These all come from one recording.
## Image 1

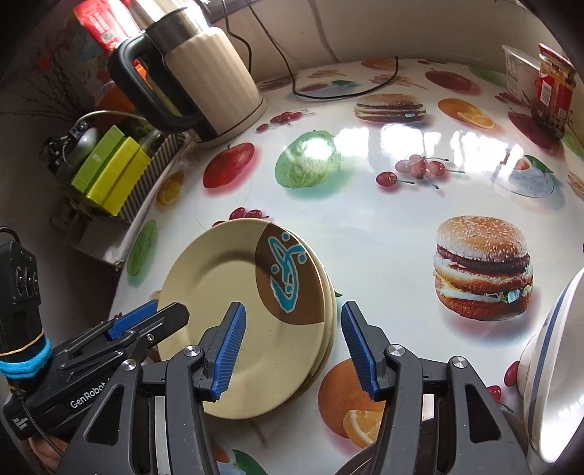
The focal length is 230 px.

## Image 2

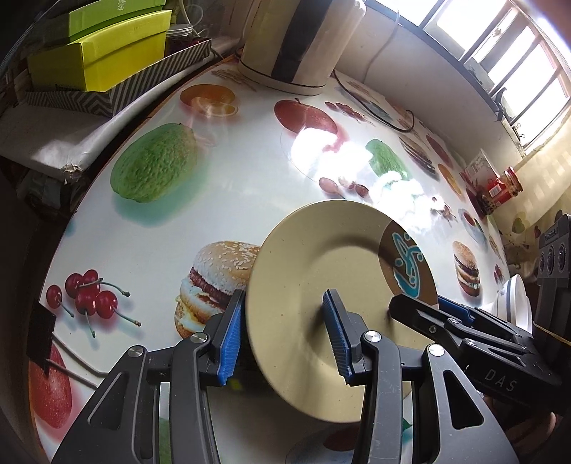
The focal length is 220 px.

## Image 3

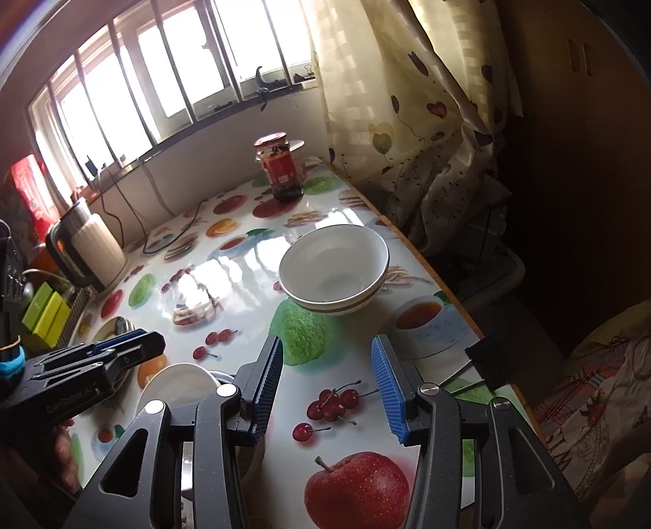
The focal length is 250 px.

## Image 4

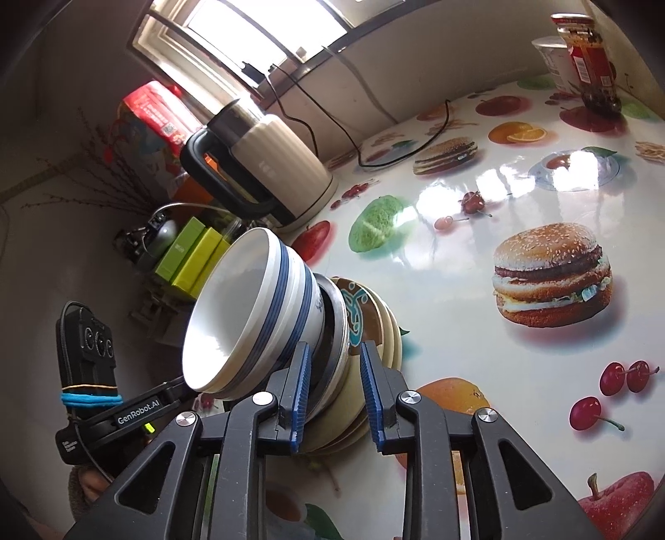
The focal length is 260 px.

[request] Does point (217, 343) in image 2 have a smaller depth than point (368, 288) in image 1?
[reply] yes
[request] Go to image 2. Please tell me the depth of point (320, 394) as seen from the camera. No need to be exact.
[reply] around 4 inches
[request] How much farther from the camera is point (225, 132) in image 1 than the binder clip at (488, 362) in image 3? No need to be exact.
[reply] 5 inches
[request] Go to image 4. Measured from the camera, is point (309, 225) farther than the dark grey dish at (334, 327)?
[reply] yes
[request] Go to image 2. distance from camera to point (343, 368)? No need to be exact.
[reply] around 3 inches
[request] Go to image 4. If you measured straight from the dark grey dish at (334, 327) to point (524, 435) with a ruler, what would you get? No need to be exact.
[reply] around 5 inches
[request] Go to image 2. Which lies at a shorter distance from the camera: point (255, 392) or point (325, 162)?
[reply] point (255, 392)
